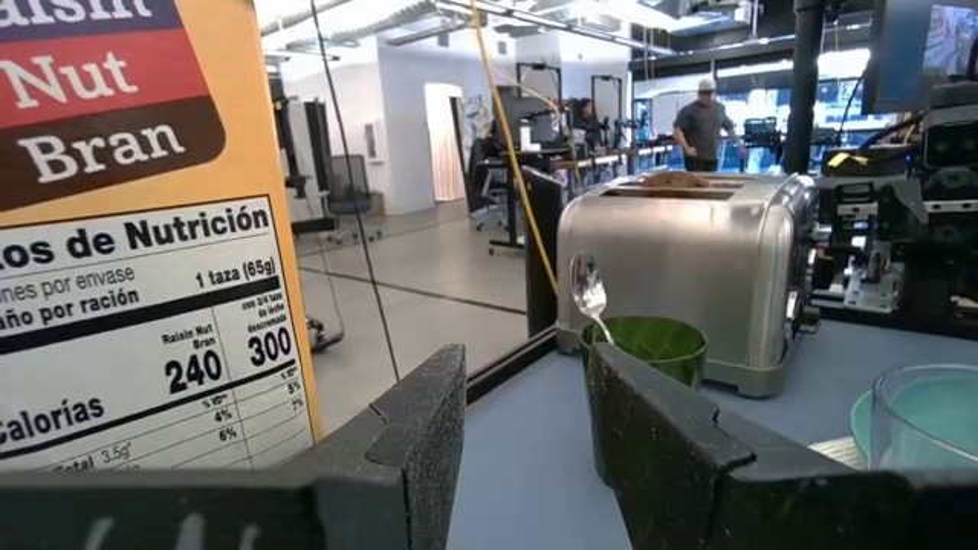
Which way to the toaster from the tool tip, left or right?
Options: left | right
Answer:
right
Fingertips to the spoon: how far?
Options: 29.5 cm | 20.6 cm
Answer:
29.5 cm
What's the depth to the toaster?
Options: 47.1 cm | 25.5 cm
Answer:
47.1 cm
